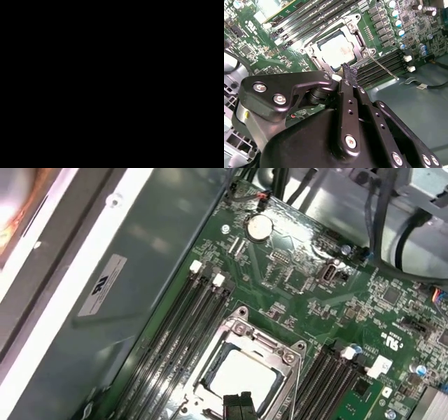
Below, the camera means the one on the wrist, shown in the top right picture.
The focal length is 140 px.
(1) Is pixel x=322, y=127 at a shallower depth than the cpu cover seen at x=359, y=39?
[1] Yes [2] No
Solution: 1
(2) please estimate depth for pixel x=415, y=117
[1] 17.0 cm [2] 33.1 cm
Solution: 1
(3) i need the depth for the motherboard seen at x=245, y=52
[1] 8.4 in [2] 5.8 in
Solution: 1
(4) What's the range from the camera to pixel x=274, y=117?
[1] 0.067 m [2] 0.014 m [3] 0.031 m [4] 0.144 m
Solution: 1
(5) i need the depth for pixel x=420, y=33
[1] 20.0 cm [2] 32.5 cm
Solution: 1
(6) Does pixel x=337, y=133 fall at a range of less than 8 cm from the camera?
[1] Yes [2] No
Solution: 1
